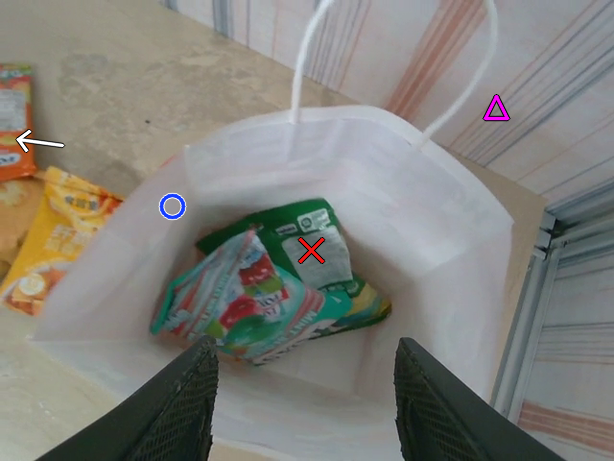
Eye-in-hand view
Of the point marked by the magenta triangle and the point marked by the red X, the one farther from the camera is the point marked by the magenta triangle.
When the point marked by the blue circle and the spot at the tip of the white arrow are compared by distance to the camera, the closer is the point marked by the blue circle.
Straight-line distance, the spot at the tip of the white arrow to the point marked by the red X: 34.9cm.
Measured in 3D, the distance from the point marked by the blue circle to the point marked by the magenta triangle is 37.7cm.
